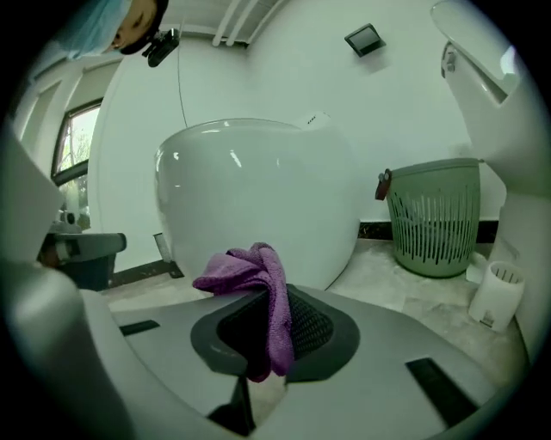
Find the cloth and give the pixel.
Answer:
(279, 314)

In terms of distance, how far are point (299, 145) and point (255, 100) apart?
4.960 feet

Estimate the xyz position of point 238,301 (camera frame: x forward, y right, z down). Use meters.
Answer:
(0.074, -0.024, 0.054)

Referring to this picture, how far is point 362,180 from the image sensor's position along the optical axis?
1.983ft

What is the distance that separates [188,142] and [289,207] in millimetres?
200

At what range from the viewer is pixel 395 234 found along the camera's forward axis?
1.156 ft

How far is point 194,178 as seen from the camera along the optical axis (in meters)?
0.178

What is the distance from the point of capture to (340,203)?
29.5 centimetres

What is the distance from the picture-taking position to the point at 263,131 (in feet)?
0.649

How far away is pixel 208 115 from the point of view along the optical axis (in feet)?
2.906

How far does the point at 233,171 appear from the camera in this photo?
0.186 m

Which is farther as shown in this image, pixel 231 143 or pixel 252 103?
pixel 252 103

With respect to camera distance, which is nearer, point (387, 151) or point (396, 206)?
point (396, 206)

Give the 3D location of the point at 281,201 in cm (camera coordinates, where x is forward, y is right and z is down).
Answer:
(22.1, 0.9, -2.8)

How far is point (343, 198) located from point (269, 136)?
224 mm

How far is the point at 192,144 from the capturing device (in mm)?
165

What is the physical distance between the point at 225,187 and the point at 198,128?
0.111 metres
